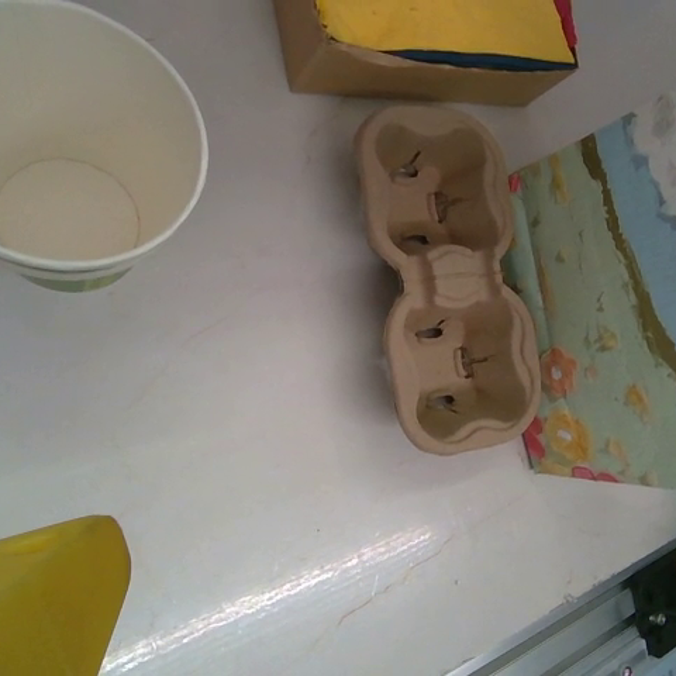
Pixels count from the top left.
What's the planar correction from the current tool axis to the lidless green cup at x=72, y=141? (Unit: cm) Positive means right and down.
-15.0, -4.4

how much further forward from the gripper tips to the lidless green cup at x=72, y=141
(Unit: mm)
195

